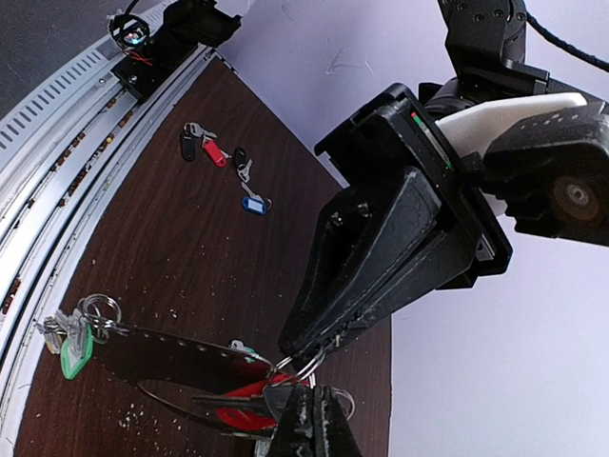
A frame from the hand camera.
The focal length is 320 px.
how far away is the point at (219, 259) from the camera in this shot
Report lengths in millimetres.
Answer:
That's 420 mm.
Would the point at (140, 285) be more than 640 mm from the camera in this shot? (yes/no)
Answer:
No
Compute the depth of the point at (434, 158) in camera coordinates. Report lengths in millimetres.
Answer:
Somewhere near 117 mm.
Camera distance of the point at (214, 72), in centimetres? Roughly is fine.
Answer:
The depth is 53 cm.
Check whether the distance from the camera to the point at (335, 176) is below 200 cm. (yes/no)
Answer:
Yes
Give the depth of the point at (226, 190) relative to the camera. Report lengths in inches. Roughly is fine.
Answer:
It's about 19 in away.
